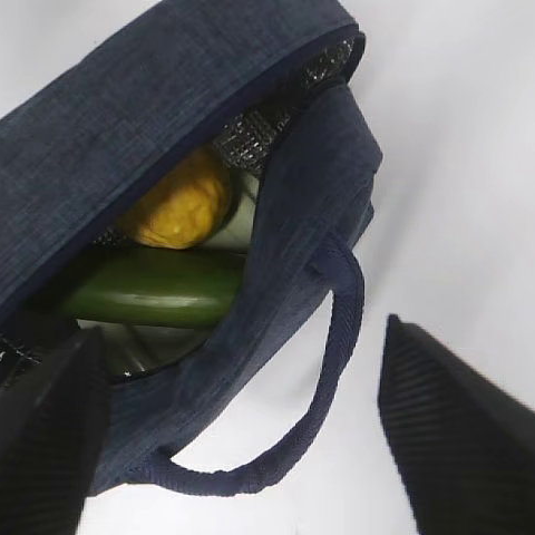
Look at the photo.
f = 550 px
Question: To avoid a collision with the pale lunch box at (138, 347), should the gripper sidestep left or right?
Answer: Right

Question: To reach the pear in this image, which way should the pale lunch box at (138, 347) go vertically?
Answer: Up

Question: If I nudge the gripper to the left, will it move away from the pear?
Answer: No

